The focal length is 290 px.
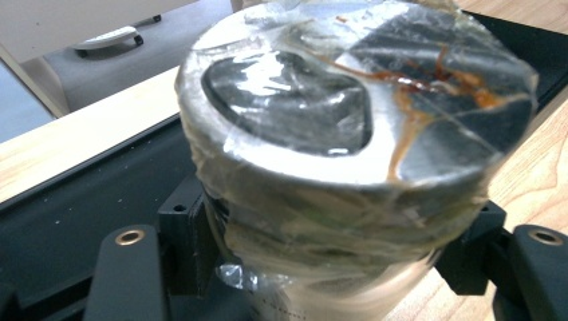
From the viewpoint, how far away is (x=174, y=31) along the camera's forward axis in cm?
176.5

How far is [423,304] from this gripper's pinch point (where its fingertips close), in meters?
0.10

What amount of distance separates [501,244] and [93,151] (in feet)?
0.96

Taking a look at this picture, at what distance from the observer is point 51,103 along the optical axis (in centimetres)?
113.8

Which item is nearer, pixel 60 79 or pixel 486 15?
pixel 486 15

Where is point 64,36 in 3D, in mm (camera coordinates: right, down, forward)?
(-833, -471, 1094)

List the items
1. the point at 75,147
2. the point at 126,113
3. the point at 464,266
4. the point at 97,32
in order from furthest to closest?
the point at 97,32, the point at 126,113, the point at 75,147, the point at 464,266

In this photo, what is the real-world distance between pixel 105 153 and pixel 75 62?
6.020 ft

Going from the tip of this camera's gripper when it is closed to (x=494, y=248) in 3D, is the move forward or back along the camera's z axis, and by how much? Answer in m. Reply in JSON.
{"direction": "back", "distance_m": 0.047}

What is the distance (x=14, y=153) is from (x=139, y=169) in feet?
0.50

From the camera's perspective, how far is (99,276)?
0.05 m

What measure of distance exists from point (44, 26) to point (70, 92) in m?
0.46

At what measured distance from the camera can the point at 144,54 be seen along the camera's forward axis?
161.2 centimetres

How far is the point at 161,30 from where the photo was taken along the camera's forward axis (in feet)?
5.92

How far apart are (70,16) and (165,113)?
1.16 meters

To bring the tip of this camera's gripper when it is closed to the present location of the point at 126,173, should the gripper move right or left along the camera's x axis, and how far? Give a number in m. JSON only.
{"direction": "left", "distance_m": 0.128}

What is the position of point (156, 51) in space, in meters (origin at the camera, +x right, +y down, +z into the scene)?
(-0.719, -0.614, 1.621)

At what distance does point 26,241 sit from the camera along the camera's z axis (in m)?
0.19

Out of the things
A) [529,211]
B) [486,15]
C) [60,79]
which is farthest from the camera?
[60,79]

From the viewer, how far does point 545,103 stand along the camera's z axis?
21.5 cm

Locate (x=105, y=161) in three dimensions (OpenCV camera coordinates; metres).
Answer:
(-0.140, 0.000, 0.226)

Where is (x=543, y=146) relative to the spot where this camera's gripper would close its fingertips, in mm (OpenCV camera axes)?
(178, -18, 95)

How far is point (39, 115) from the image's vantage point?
1144 mm

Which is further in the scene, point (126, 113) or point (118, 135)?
point (126, 113)

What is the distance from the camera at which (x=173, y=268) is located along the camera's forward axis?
0.227 feet

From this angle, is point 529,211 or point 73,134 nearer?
point 529,211

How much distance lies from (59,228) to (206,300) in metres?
0.12
